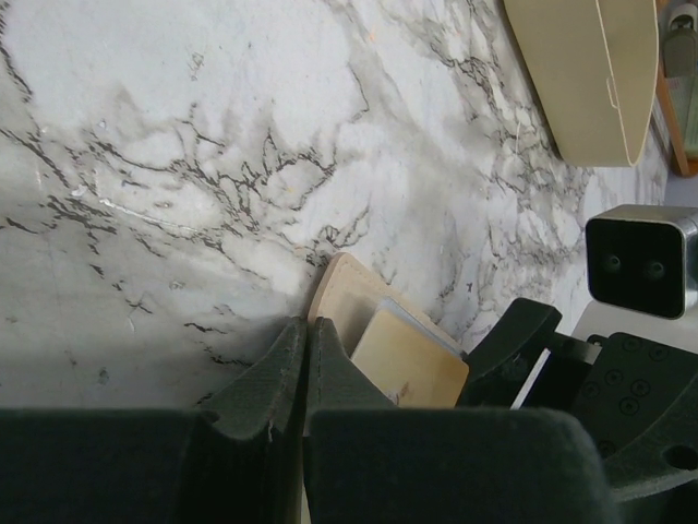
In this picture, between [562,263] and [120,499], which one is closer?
[120,499]

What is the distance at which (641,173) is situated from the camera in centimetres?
57.8

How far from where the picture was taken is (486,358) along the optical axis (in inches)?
7.77

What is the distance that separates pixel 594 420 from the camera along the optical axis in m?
0.177

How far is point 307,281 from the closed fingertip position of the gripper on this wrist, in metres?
0.015

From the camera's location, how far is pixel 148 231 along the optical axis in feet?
0.362

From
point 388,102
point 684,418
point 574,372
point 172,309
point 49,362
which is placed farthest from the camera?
point 574,372

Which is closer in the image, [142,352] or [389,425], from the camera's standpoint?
[389,425]

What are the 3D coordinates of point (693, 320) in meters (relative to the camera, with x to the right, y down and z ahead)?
(0.136, 0.023, 0.190)

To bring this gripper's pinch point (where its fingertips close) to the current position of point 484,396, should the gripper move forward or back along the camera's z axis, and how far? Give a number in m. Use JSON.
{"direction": "forward", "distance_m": 0.041}

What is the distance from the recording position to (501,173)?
262 mm

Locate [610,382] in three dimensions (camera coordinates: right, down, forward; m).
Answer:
(0.099, 0.046, 0.182)

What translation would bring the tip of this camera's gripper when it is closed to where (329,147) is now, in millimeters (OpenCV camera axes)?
(6, -58, 7)

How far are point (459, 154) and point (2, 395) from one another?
19.5 cm

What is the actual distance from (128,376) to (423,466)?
0.324ft

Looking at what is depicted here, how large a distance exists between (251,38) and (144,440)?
12.0cm

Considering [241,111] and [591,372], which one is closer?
[241,111]

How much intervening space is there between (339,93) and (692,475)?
152 millimetres

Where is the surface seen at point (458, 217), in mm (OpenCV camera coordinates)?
(52, -21, 229)

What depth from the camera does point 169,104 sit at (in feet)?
0.365

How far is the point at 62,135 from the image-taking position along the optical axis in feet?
0.309

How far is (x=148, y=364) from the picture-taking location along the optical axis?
0.114 metres

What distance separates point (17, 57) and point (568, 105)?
26.9 cm

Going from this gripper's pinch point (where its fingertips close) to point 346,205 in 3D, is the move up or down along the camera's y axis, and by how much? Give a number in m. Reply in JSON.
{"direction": "up", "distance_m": 0.040}

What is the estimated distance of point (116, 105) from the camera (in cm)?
10.2

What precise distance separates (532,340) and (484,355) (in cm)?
2.1

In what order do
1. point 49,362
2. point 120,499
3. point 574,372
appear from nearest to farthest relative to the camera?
point 120,499, point 49,362, point 574,372
